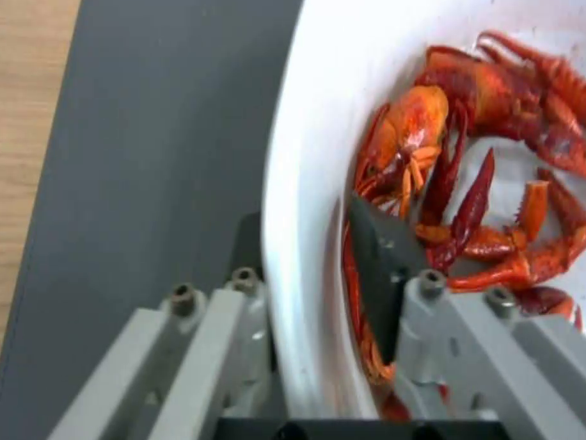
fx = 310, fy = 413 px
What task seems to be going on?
Gripping a white bowl by its rim
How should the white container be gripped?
Pinch its rim firmly between the fingers and keep it level so nothing spills out.
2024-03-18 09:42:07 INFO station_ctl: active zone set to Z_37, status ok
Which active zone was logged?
Z_37
How far are pixel [22, 75] and pixel [128, 309] from each other? Measure in millimetres. No need to be exact. Use a full sentence.
The estimated distance from pixel [128, 309] to pixel [22, 75] is 141 mm.
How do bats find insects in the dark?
Many bats use echolocation, making high-pitched calls and listening for the echoes.
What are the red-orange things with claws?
Crayfish
